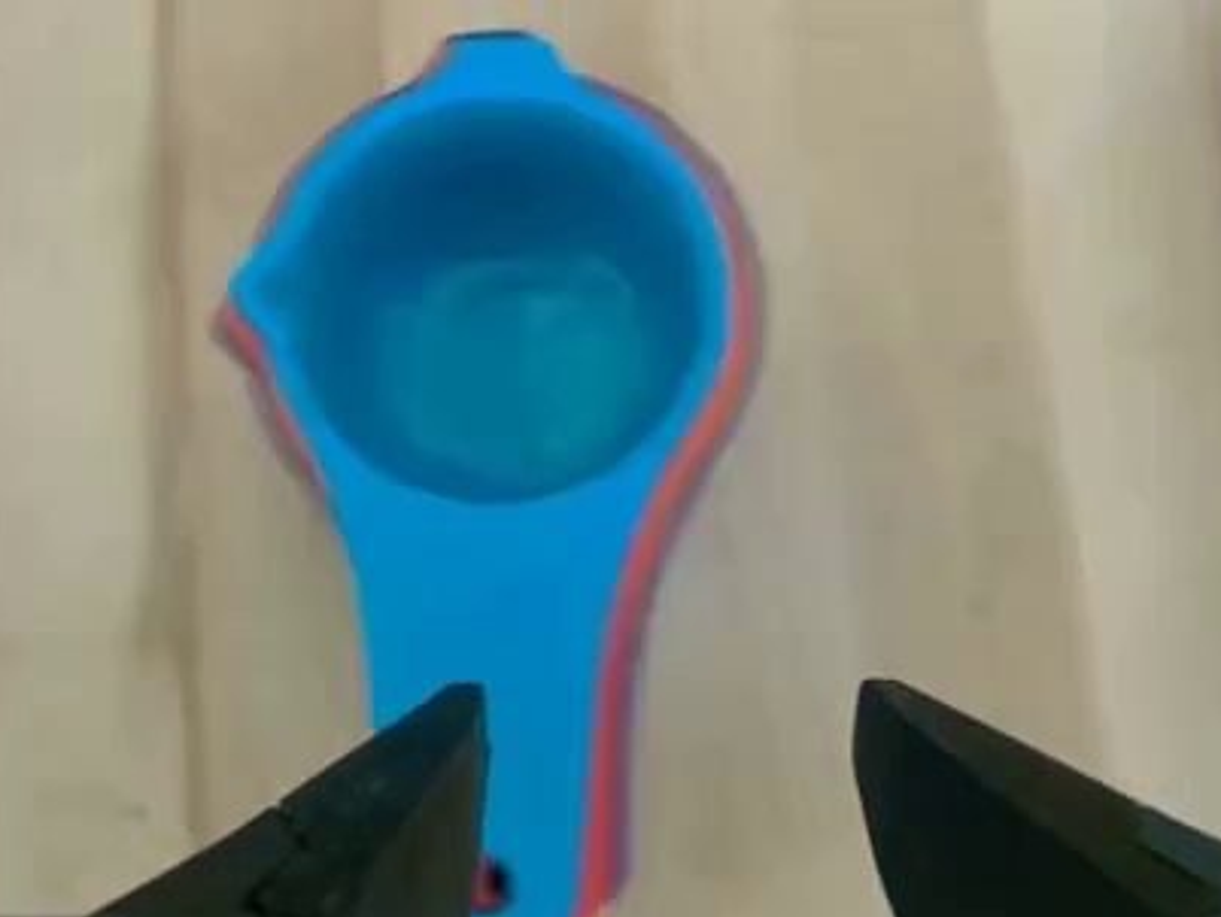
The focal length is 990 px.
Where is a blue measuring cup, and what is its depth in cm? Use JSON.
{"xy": [490, 317], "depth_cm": 20.2}
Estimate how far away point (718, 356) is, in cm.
15.3
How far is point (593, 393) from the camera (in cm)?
20.0
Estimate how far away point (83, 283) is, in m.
0.215
